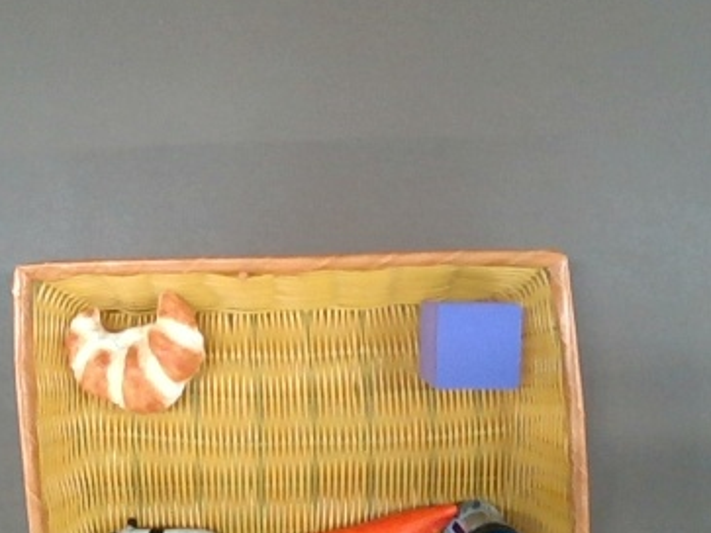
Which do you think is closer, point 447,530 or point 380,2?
point 447,530

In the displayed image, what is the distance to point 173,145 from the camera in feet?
1.959

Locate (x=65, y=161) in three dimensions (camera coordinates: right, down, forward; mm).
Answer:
(-228, -82, 589)

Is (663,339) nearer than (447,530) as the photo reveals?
No

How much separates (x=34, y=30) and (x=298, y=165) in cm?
23.3

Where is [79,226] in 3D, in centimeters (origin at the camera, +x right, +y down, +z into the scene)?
(-21.7, -3.2, 58.6)

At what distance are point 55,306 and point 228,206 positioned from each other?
5.98 inches

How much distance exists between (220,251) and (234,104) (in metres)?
0.116

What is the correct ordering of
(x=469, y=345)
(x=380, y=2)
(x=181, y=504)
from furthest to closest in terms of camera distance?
(x=380, y=2), (x=181, y=504), (x=469, y=345)

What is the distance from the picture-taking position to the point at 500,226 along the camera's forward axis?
2.023 feet

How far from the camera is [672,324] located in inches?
24.57

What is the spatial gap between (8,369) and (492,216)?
0.400 metres

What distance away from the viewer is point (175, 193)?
59.5 centimetres

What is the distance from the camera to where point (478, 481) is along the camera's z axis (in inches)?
23.40

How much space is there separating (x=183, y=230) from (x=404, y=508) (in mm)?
279

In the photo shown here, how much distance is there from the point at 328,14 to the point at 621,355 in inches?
14.09

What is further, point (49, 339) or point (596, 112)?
point (596, 112)

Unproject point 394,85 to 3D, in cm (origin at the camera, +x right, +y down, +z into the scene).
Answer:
(3.0, -14.2, 61.7)

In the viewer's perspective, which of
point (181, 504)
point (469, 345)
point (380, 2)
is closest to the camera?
point (469, 345)

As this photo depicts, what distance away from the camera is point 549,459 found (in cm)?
56.3

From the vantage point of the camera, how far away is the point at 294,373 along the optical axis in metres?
0.590

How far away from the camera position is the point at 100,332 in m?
0.547

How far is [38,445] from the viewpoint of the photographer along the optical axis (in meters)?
0.516
